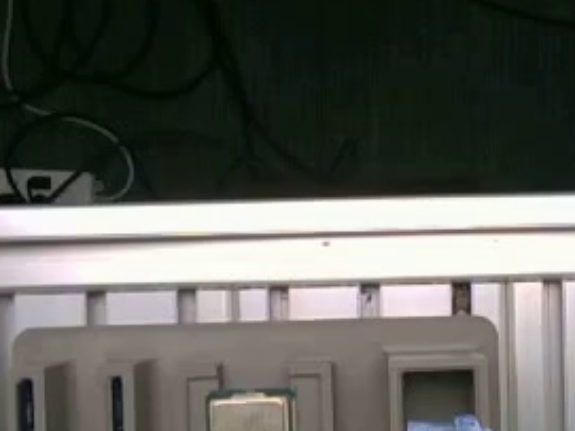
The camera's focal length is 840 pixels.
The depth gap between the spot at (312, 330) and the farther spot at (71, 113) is 931 millimeters.
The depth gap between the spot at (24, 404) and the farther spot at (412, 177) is 864 millimeters.
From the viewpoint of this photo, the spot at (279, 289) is 372 millimeters away.
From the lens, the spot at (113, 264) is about 382 millimeters away.
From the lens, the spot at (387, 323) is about 357 millimeters away.
